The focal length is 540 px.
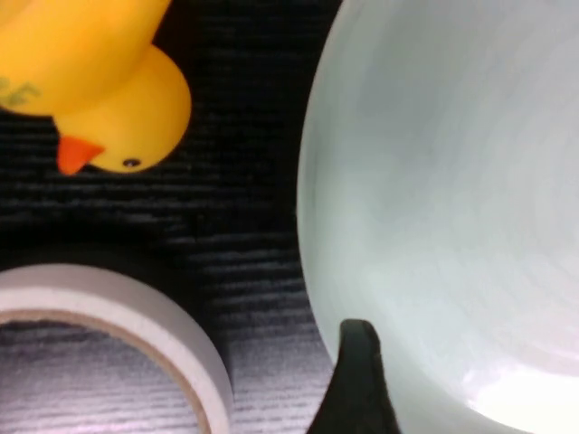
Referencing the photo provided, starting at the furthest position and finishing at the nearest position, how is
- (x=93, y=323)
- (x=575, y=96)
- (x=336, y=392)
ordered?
(x=575, y=96)
(x=93, y=323)
(x=336, y=392)

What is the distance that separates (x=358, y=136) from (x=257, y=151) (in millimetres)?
30

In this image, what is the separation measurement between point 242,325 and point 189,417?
0.035 m

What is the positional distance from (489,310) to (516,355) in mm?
19

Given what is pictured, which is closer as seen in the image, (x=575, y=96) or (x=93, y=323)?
(x=93, y=323)

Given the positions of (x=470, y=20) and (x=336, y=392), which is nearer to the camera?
(x=336, y=392)

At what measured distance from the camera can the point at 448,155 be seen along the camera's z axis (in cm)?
16.6

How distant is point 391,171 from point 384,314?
0.046m

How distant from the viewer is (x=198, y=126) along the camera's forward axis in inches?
6.31

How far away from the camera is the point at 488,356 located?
0.591 ft

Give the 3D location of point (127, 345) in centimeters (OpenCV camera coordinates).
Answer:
(-4.9, 3.8, 17.0)

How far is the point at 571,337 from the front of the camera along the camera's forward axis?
18.1 cm

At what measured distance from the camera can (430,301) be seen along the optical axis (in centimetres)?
17.4

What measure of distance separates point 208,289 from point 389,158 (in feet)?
0.224

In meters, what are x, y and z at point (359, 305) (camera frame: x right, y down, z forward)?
(0.023, 0.026, 0.173)

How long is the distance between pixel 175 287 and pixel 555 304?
4.80 inches

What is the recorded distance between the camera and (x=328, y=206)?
0.546 feet

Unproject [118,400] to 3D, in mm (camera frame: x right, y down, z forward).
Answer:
(-53, 56, 173)

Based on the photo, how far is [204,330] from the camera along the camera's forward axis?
170 millimetres

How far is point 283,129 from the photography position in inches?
6.40

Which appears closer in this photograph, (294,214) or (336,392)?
(336,392)

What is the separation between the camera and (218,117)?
160 mm

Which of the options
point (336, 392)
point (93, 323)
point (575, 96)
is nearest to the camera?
point (336, 392)
